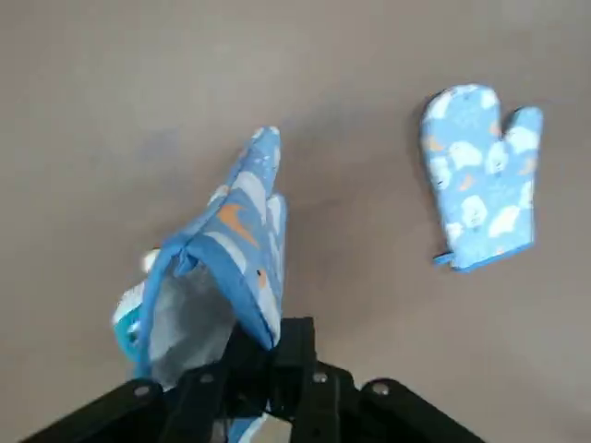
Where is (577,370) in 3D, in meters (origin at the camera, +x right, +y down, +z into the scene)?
(0.522, 0.272, 0.662)

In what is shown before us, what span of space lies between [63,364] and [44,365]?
0.075 feet

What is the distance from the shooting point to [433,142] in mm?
460

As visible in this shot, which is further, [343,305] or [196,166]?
[343,305]

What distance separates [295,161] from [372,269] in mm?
195

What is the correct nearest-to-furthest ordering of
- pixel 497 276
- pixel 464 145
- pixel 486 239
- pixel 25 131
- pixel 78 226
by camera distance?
pixel 25 131
pixel 78 226
pixel 464 145
pixel 486 239
pixel 497 276

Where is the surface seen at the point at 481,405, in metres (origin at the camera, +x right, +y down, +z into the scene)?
(0.335, 0.330, 0.646)

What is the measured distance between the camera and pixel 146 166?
0.428 m

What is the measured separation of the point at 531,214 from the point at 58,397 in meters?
0.731

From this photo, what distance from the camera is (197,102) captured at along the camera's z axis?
0.418 meters

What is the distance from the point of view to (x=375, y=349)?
0.567 metres

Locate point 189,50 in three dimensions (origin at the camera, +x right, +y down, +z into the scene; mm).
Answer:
(-123, -198, 401)

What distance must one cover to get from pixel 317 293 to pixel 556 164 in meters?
0.404

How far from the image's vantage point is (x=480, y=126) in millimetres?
468

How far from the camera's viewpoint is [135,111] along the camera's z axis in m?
0.409

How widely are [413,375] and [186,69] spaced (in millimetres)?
569

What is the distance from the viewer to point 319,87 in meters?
0.437

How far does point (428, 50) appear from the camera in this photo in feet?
1.467

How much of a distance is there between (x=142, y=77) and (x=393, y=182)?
0.337 meters

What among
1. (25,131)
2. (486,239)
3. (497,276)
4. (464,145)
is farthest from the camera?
(497,276)

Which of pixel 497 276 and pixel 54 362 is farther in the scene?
pixel 497 276

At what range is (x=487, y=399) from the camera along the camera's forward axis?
0.644 meters

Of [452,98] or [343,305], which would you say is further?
[343,305]
